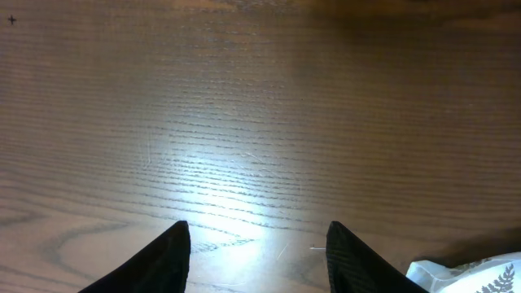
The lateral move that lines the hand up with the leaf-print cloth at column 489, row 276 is 0.179m right.
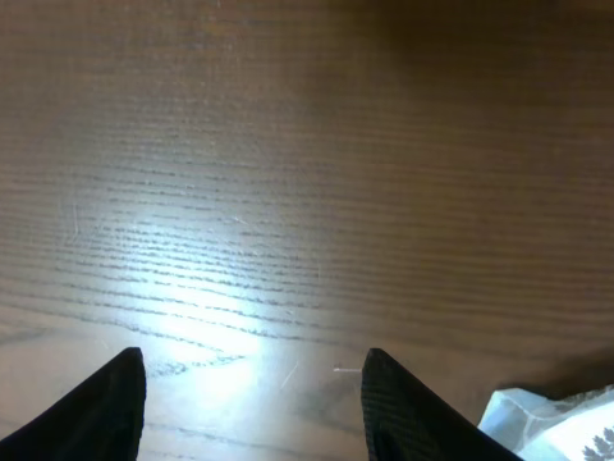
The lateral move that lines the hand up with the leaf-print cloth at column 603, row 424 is 0.175m right.
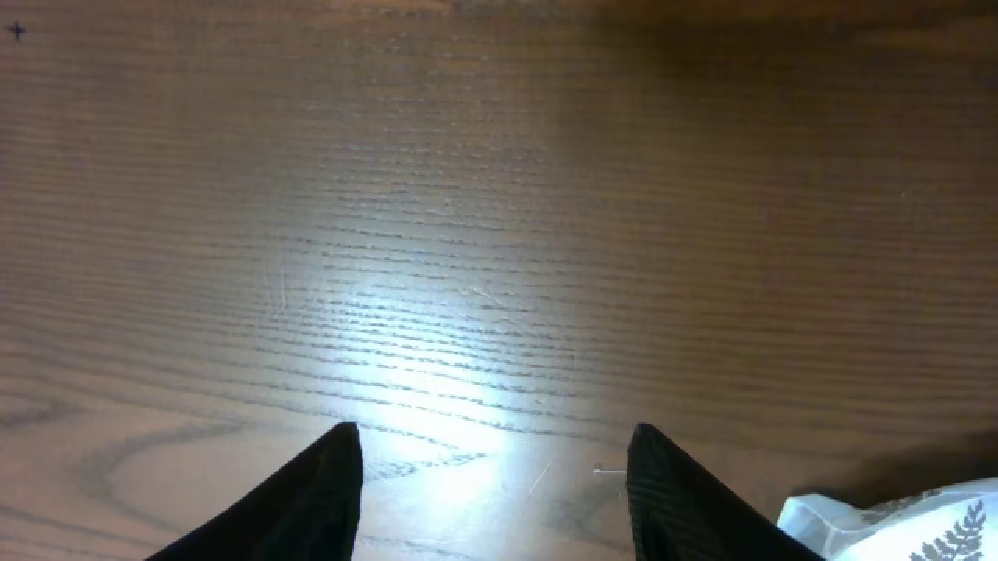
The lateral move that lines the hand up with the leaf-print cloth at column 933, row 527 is 0.178m right.
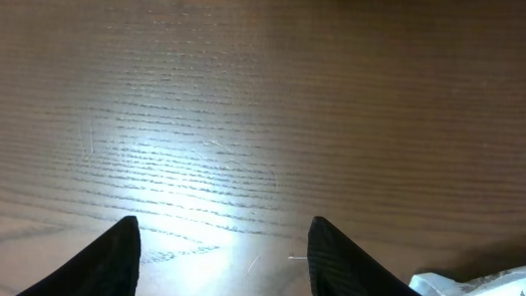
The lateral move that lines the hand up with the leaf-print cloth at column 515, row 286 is 0.182m right.
